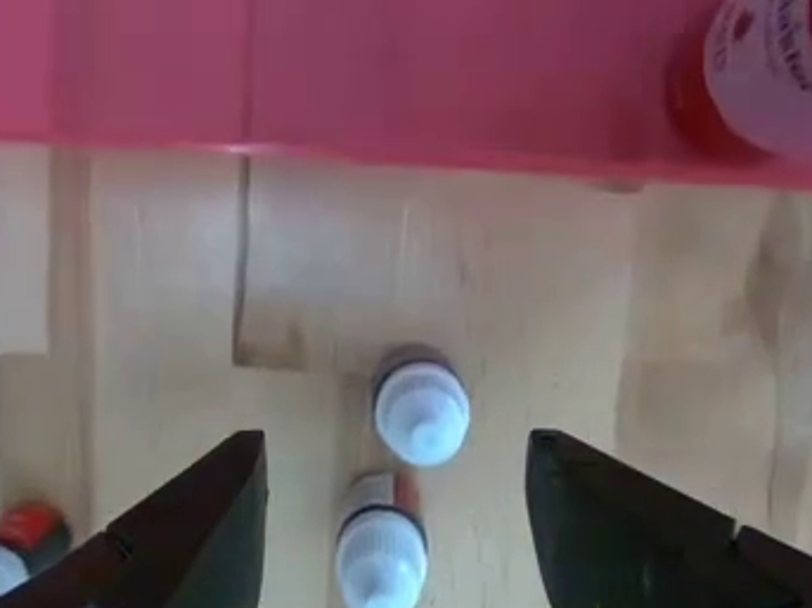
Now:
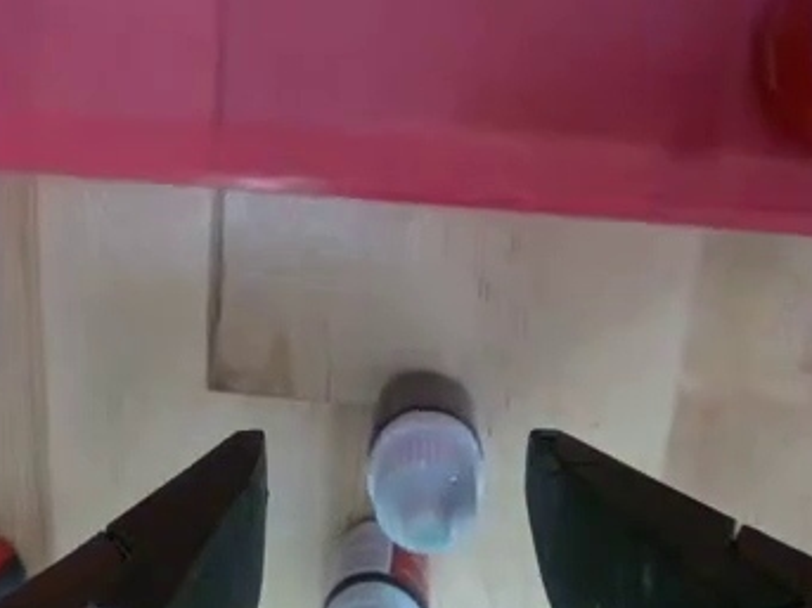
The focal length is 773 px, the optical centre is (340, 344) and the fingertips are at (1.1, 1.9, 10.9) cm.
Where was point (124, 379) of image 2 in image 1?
[161, 360]
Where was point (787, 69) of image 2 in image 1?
[688, 92]
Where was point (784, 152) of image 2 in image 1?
[691, 157]
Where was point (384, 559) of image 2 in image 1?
[387, 493]
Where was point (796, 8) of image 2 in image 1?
[692, 47]
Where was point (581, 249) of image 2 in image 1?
[541, 240]
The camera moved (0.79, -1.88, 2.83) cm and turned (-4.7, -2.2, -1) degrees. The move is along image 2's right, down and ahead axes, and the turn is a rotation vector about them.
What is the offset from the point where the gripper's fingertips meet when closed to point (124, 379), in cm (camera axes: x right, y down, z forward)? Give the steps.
Match in image 1: (161, 360)
Lens distortion: small
Without the rotation = (161, 360) rotated by (4.7, 2.2, 1) degrees = (192, 294)
Disparity in y = 294 - 379 = -85 px
Pixels from centre = 294 - 344 = -50 px
Depth = (focal length * move down - pixels from centre * move ahead) / disparity = (773 * (-1.88) - (-50) * 2.83) / (-85) = (-1453.24 - (-141.5)) / (-85) = -1311.74 / (-85) = 15.4 cm
Right of the camera = (x - centre x) * depth / focal length = (124 - 340) * 15.4 / 773 = -4.3 cm
Down from the camera = (y - centre y) * depth / focal length = (379 - 344) * 15.4 / 773 = 0.7 cm
From the fingertips = (right, down, depth) - fingertips = (-4.3, 0.7, 15.4) - (1.1, 1.9, 10.9) = (-5.4, -1.2, 4.5) cm
Between the fingers? no
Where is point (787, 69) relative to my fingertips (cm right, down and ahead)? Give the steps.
Match in image 1: (688, 92)
Lens distortion: small
Without the rotation = (688, 92) rotated by (4.7, 2.2, 1) degrees = (741, 21)
Disparity in y = 21 - 69 = -48 px
Pixels from centre = 21 - 344 = -323 px
Depth = (focal length * move down - pixels from centre * move ahead) / disparity = (773 * (-1.88) - (-323) * 2.83) / (-48) = (-1453.24 - (-914.09)) / (-48) = -539.15 / (-48) = 11.2 cm
Right of the camera = (x - centre x) * depth / focal length = (787 - 340) * 11.2 / 773 = 6.5 cm
Down from the camera = (y - centre y) * depth / focal length = (69 - 344) * 11.2 / 773 = -4.0 cm
From the fingertips = (right, down, depth) - fingertips = (6.5, -4.0, 11.2) - (1.1, 1.9, 10.9) = (5.4, -5.9, 0.3) cm
Between the fingers? no
